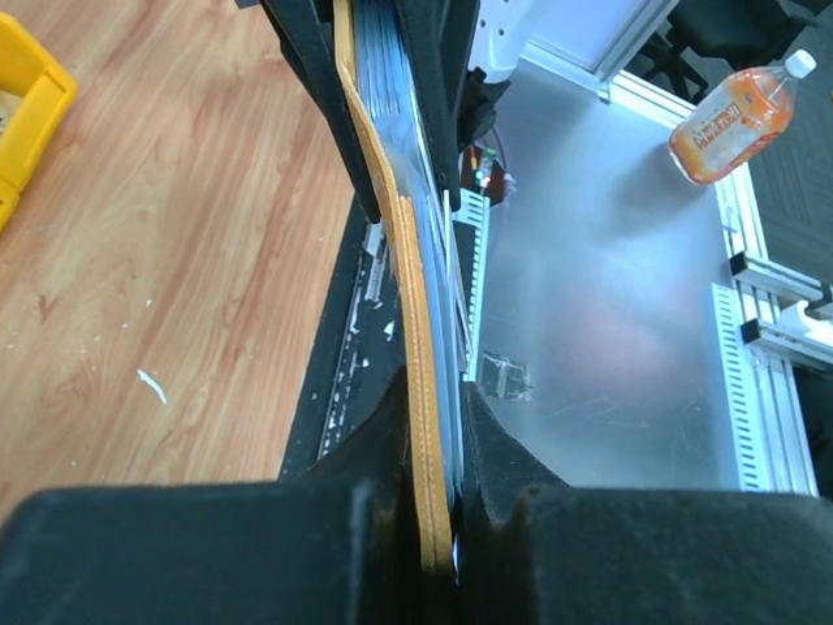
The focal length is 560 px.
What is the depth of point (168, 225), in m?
0.490
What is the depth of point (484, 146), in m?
0.692
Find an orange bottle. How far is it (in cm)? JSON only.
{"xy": [742, 116], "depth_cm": 73.6}
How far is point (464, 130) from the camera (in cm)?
54.3
